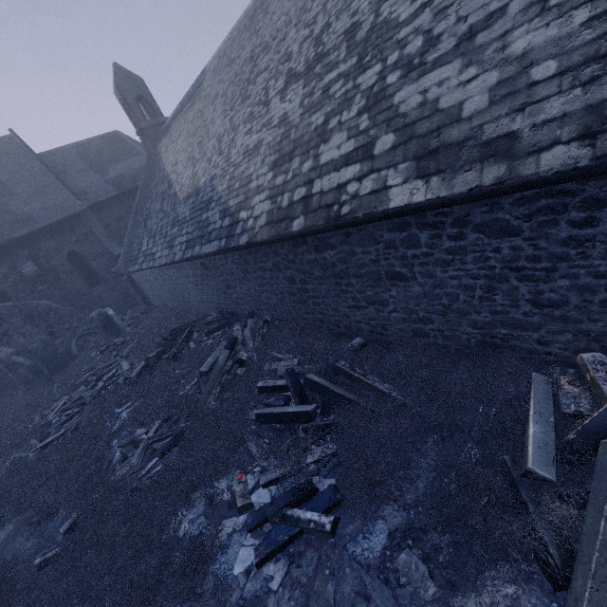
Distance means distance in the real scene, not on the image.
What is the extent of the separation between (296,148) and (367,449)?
5.69 m

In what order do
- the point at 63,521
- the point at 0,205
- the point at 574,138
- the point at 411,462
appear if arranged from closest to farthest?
the point at 574,138
the point at 411,462
the point at 63,521
the point at 0,205

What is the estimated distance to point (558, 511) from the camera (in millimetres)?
2785

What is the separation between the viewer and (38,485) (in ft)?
23.6

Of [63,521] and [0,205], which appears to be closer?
[63,521]

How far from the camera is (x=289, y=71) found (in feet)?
24.0

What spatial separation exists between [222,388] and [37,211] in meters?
19.5

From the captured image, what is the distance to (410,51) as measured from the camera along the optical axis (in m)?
4.47

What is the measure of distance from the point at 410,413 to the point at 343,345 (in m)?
2.30

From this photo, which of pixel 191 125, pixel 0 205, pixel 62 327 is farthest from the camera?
pixel 0 205

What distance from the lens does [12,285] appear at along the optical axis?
56.7 feet

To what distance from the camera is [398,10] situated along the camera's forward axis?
192 inches

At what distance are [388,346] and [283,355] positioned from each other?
273cm

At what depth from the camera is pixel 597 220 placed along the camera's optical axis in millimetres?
2928

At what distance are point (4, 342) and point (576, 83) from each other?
20.0 meters

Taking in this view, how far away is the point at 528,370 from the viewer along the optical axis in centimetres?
391

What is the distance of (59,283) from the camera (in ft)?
61.0

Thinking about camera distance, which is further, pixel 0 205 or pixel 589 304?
pixel 0 205

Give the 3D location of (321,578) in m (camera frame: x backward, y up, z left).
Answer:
(-3.36, -3.04, -0.19)

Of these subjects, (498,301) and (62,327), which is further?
(62,327)

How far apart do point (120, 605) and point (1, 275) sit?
2041 centimetres

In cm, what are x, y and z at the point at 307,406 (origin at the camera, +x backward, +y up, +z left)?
(-509, -173, -7)

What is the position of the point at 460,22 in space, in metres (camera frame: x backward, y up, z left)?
(-3.93, 3.64, -2.03)
